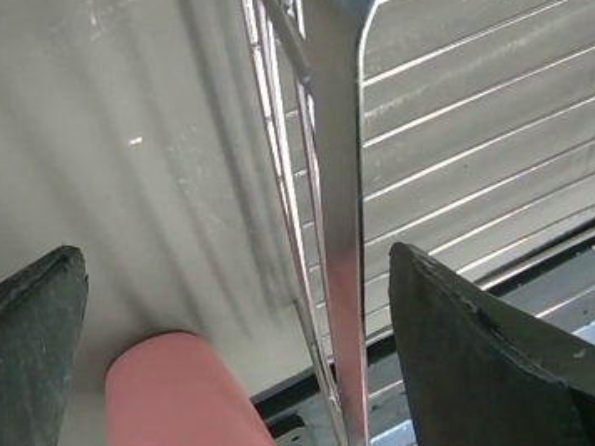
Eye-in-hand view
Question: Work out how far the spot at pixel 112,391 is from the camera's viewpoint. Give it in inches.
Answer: 11.8 inches

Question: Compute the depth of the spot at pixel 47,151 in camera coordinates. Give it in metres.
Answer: 0.204 metres

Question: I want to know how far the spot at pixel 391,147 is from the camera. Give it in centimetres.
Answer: 28.5 centimetres

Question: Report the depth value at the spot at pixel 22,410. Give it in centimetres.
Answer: 10.5 centimetres

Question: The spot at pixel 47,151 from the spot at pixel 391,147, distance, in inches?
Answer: 5.7 inches

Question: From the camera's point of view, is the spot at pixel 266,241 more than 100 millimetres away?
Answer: yes

